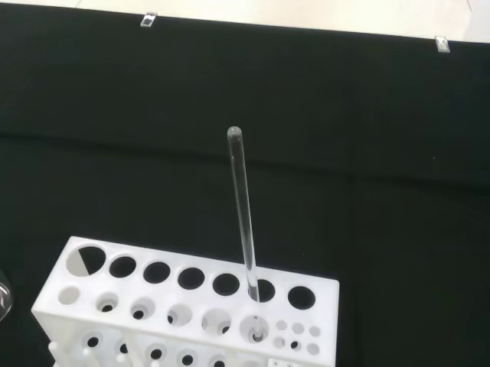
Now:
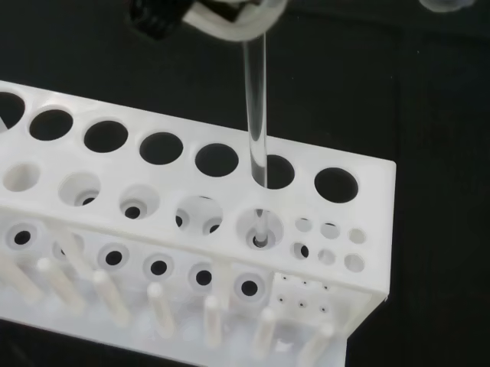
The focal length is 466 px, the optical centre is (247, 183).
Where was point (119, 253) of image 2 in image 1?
[160, 350]
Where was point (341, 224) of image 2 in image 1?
[304, 324]
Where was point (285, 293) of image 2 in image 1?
out of view
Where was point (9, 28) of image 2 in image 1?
[76, 187]
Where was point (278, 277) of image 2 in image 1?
[271, 363]
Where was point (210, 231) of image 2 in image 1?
[223, 332]
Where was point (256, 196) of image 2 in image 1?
[251, 307]
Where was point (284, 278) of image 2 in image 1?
[275, 364]
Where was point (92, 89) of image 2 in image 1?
[136, 230]
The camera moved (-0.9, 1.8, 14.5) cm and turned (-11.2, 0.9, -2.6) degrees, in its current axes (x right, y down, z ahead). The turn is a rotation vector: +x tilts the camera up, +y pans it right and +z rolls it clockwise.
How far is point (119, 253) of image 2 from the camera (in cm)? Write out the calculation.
Match in image 1: (160, 350)
Lens distortion: small
Corrected for the turn = (160, 350) rotated by (11.2, -0.9, 2.6) degrees = (152, 249)
Shift in x = 152 - 119 = 33 px
Pixels from centre = 152 - 247 = -95 px
Depth = (focal length * move right - pixels from centre * move ahead) / shift = (466 * (-0.9) - (-95) * 14.5) / 33 = (-419.4 - (-1377.5)) / 33 = 958.1 / 33 = 29.0 cm
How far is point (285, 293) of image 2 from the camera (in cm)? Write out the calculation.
Match in image 1: out of view, so can't triangulate
Estimated depth ~ 26.9 cm
